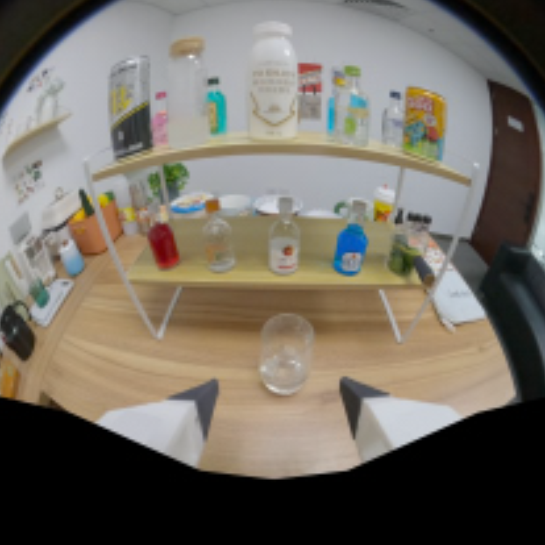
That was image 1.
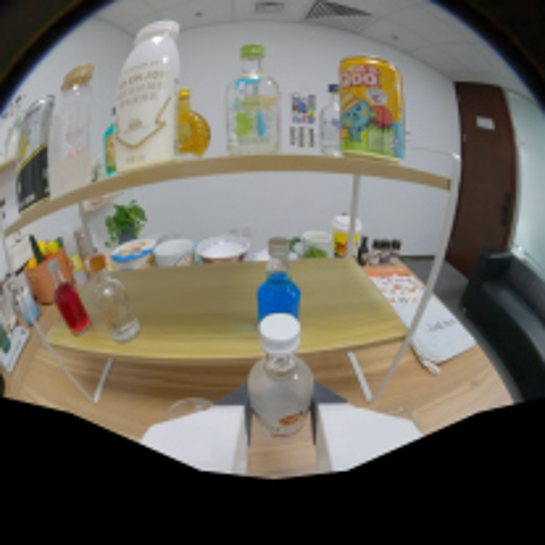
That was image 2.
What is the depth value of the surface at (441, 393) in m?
0.279 m
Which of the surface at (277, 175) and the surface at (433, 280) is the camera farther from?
the surface at (277, 175)
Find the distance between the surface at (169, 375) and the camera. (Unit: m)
0.349 m
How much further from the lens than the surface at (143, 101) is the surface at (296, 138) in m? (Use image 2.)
1.561 m
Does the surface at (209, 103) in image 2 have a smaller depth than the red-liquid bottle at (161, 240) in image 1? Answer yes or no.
no
